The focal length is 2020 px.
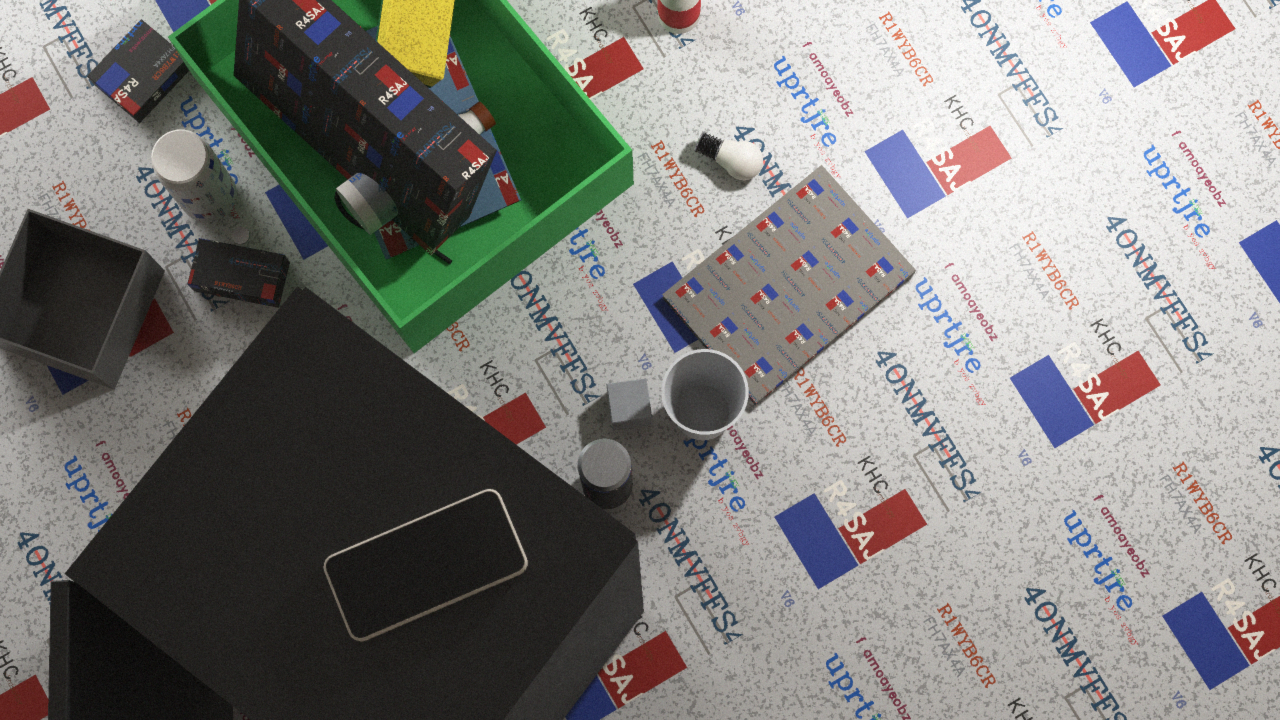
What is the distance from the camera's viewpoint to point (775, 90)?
2.21 m

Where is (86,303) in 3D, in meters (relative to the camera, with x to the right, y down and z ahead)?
(-0.593, -0.061, 2.167)

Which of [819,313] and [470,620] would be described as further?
[819,313]

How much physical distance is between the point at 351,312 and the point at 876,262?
56.4 centimetres

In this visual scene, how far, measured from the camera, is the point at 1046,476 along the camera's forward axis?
2.12 meters

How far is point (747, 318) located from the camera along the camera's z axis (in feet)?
7.04

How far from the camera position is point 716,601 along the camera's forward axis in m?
2.10

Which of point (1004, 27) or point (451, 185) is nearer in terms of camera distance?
point (451, 185)

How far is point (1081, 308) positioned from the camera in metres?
2.16

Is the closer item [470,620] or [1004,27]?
[470,620]

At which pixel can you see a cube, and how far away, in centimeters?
(629, 404), 209.8 centimeters

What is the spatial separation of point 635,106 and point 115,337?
0.61 metres

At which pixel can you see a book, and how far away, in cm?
(789,282), 215.2 cm

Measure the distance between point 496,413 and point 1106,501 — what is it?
647 mm

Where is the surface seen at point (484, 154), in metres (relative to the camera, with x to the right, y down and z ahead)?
(-0.151, -0.200, 1.967)

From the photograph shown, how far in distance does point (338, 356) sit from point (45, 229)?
75.4 centimetres

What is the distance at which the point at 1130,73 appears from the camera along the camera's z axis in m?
2.21

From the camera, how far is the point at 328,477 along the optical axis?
5.001 feet

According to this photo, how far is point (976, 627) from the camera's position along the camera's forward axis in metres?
2.09
